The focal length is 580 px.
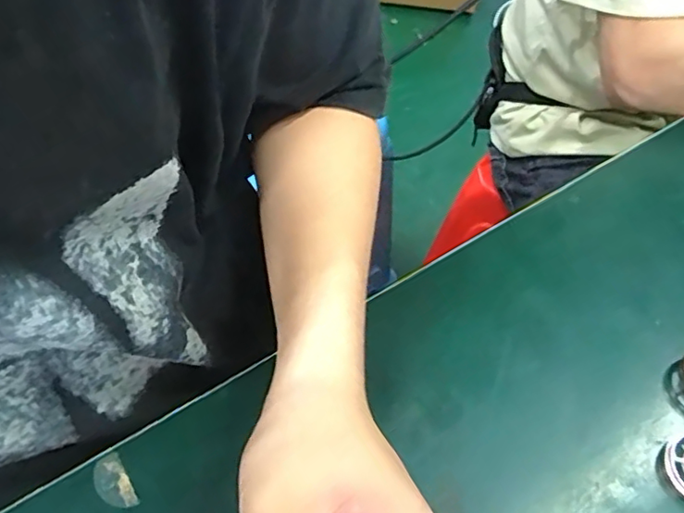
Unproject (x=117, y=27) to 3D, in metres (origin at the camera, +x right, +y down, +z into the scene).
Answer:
(-0.080, -0.081, 0.209)

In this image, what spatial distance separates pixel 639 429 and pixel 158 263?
28.3 cm

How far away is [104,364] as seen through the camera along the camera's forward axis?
310 mm

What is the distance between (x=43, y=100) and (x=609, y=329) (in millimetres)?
333

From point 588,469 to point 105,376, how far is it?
268 mm

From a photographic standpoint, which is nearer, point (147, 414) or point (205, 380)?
point (147, 414)

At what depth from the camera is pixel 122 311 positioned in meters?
0.27

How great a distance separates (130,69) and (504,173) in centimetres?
63.5

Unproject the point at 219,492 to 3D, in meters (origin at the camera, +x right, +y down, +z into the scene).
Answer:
(-0.063, 0.121, 0.291)

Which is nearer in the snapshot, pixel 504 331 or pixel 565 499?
pixel 565 499

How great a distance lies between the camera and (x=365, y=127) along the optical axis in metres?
0.37

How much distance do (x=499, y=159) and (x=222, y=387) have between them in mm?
589

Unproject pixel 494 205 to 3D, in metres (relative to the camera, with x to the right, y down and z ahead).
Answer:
(0.225, -0.074, 0.853)

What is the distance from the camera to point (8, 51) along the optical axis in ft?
0.61

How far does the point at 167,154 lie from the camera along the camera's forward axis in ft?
0.85

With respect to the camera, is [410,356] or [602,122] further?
[602,122]

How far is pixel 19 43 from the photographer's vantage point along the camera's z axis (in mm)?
187

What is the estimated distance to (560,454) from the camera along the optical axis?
315mm

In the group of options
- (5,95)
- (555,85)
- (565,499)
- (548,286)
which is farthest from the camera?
(555,85)

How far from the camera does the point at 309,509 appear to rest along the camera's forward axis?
0.657 ft

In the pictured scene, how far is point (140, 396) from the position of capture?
33.8 centimetres

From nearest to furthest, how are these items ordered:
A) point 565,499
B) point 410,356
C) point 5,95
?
point 5,95 < point 565,499 < point 410,356

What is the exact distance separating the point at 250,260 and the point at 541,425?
22.5 cm
